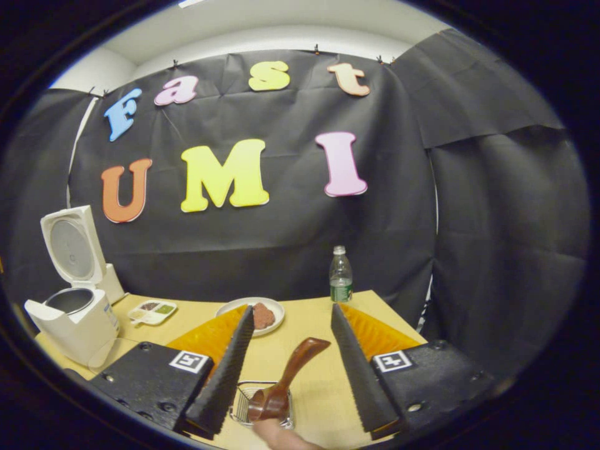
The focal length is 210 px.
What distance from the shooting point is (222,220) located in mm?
702

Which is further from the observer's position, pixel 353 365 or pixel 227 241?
pixel 227 241

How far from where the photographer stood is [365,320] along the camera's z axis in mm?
110

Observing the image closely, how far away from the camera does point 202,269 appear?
689 mm

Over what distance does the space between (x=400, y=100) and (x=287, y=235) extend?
1.00 meters

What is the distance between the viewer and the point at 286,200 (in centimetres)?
73.3

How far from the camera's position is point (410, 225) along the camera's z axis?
0.79 metres

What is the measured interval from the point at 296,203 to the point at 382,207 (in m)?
0.36

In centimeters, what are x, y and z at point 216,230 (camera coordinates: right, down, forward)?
(-31.0, 2.4, 69.8)

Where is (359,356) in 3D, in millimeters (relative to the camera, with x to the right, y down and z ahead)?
(29, 68, 70)

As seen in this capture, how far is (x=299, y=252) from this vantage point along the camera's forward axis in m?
0.74

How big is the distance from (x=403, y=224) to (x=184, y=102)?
1.19 m

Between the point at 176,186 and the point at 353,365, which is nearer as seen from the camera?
the point at 353,365

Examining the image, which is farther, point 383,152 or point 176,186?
point 383,152

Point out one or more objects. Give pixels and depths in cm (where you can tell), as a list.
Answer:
- wire chopstick holder [239, 406]
- small divided dish [153, 310]: 47.7 cm
- wooden spoon [284, 380]
- cooker [74, 319]
- wooden table [377, 306]: 52.4 cm
- water bottle [340, 281]

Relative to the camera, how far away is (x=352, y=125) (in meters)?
0.75

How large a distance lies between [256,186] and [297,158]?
201mm

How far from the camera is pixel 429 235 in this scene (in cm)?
79.5
